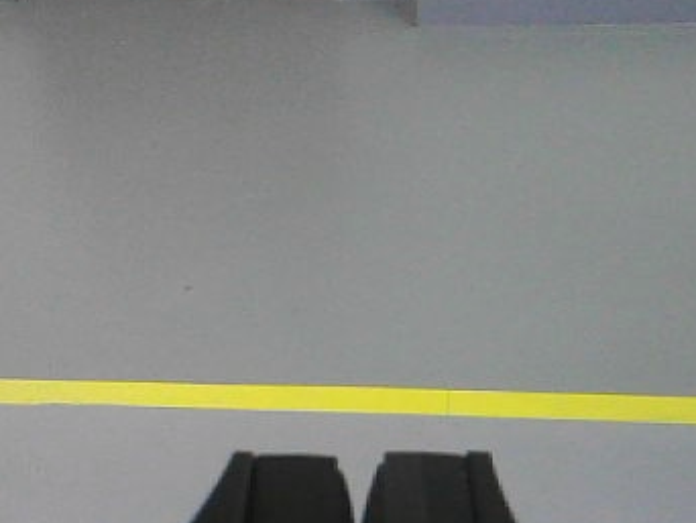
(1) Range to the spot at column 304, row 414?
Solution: 139.8cm.
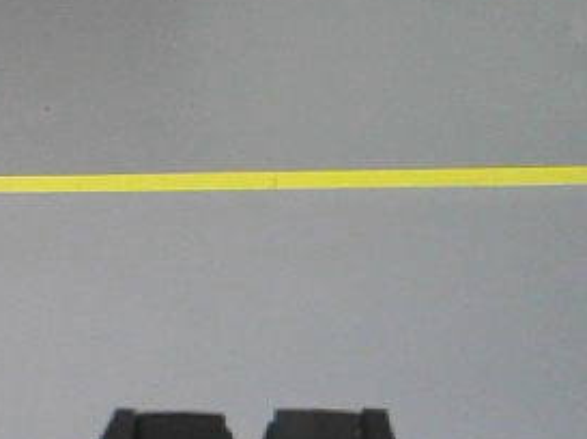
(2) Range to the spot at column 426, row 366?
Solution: 138.9cm.
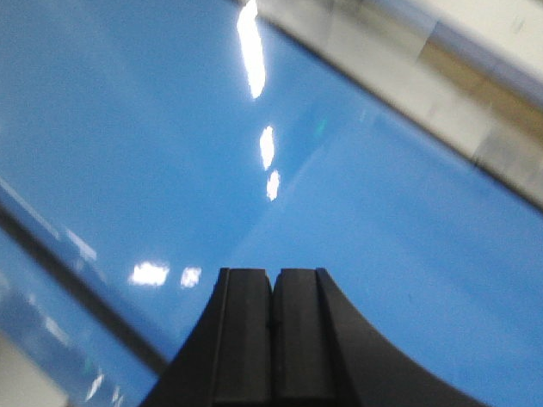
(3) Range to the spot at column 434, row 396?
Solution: 6.6cm.
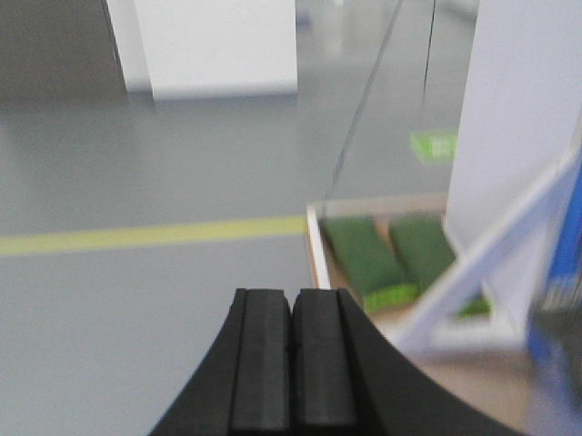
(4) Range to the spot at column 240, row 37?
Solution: 271.5cm.
